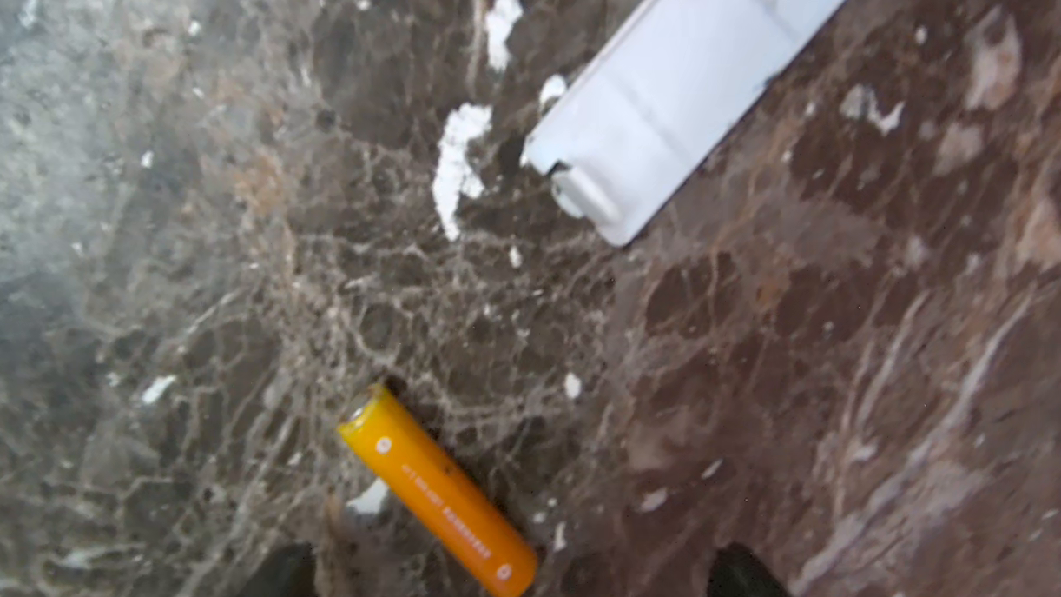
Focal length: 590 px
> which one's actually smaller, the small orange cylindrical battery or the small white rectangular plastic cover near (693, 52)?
the small orange cylindrical battery
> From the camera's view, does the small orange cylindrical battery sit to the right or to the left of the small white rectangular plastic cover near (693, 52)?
left
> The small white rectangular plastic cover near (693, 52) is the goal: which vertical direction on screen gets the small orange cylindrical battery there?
up
